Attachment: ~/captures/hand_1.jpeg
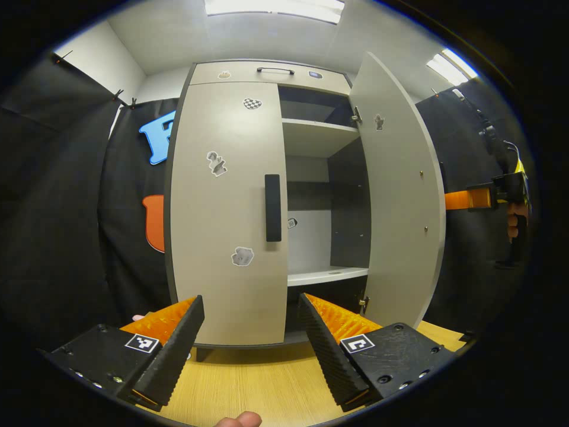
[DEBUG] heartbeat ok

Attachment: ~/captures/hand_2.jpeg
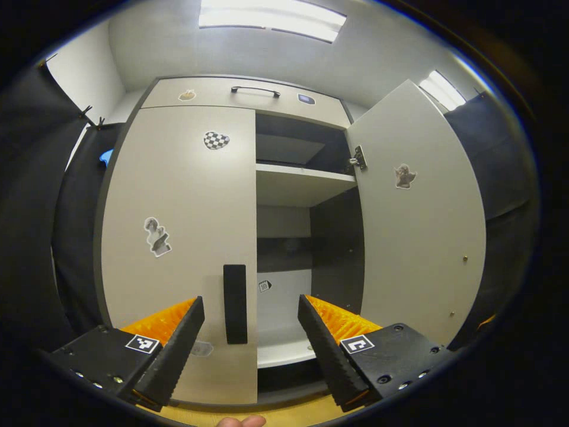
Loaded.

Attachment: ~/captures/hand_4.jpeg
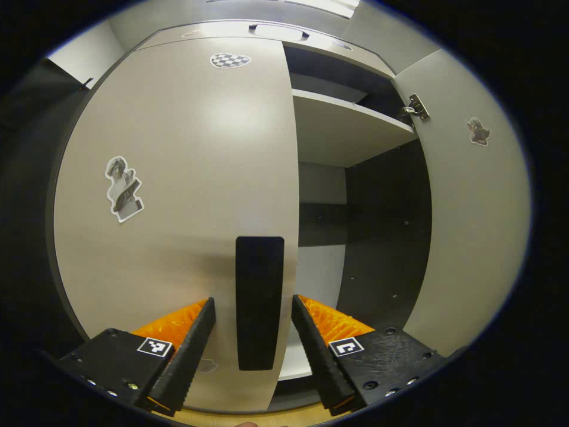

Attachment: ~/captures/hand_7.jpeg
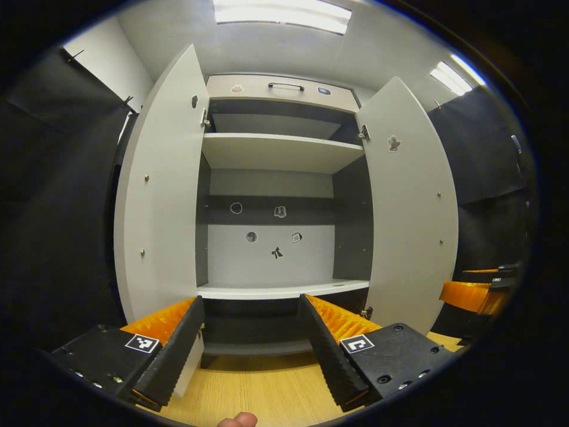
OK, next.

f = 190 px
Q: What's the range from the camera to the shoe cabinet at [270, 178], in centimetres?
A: roughly 66.8 cm
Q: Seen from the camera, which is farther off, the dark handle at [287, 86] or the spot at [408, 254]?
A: the dark handle at [287, 86]
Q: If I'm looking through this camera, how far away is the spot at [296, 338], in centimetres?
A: roughly 45.0 cm
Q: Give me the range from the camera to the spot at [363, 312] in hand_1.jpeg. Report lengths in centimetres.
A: roughly 45.6 cm
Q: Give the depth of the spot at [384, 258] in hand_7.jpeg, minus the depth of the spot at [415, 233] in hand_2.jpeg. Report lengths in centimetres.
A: 16.3 cm
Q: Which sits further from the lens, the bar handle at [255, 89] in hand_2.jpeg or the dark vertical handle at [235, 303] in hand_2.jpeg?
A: the bar handle
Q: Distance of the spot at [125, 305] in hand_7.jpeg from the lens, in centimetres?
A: roughly 11.3 cm
